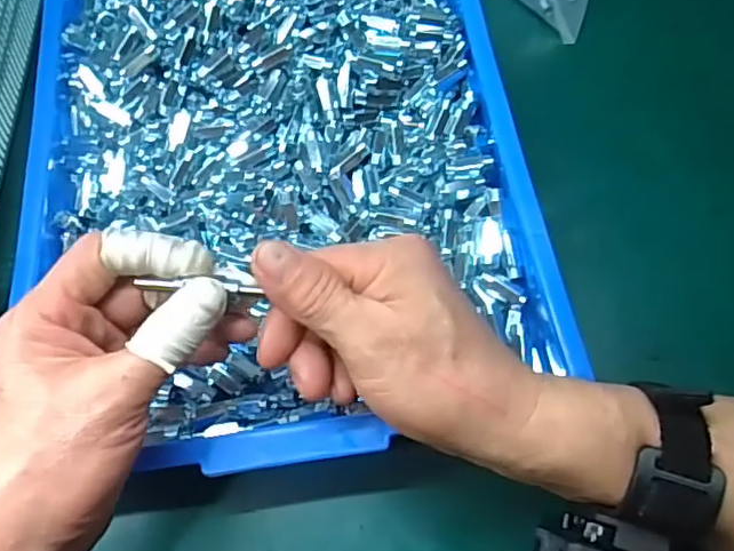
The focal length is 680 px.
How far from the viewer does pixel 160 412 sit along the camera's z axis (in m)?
0.367

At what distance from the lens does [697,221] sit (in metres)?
0.411

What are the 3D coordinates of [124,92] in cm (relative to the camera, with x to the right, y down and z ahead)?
(-15.0, -11.4, 41.6)

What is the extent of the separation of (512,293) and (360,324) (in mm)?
130

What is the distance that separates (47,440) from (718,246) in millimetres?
361

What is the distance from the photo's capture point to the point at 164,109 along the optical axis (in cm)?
41.6

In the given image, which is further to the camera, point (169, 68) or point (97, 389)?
point (169, 68)

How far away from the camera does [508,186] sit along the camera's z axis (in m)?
0.382

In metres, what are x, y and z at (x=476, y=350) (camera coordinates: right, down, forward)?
(0.043, 0.029, 0.274)

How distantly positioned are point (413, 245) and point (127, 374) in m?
0.125

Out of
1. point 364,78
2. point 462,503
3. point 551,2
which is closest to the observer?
point 462,503

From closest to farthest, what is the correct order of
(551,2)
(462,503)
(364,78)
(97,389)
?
(97,389) < (462,503) < (364,78) < (551,2)

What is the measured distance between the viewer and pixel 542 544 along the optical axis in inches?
12.07

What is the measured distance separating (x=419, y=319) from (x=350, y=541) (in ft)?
0.474

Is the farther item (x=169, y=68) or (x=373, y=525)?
(x=169, y=68)

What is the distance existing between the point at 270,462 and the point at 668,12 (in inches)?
15.92

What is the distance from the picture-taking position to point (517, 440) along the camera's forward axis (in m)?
0.269

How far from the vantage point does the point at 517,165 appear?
0.382 meters

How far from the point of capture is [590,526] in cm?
30.2

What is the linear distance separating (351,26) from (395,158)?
0.089m

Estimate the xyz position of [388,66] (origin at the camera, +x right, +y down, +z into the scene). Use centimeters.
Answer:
(1.3, -12.5, 40.0)

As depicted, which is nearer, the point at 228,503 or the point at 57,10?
the point at 228,503

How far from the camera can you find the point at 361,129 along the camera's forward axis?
423 millimetres
